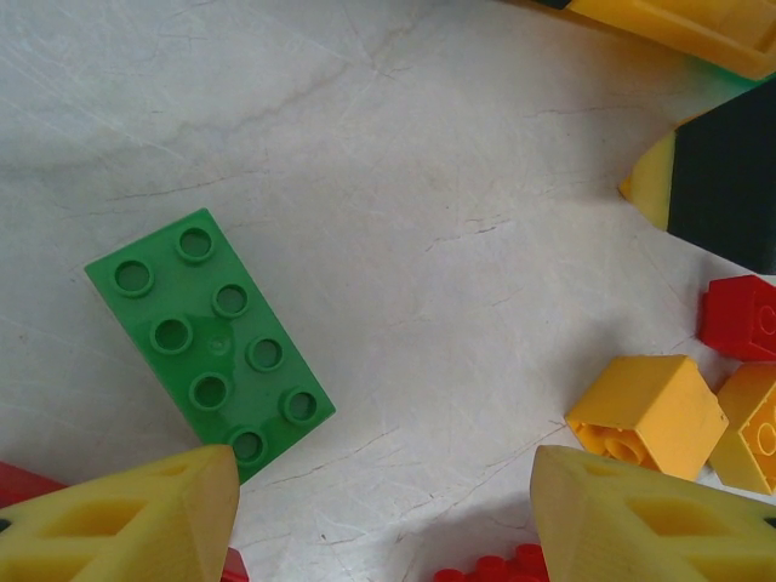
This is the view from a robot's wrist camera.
(1) To push the green lego at <178, 290> away from the red lego at <740, 303>, should I put my hand on the left or right side of the green lego at <178, 290>, as seen from the camera?
Solution: Right
(2) If this photo were printed and then turned round through a full circle, which side would the green lego at <178, 290> be on, right or left?
Solution: Left
(3) To keep the red lego at <740, 303> in view, which half of the photo should you cover, the right or left?
Solution: Left
(4) Assuming they are the same real size, which would fill more of this camera's frame, the green lego at <178, 290> or the red lego at <740, 303>?
Solution: The green lego
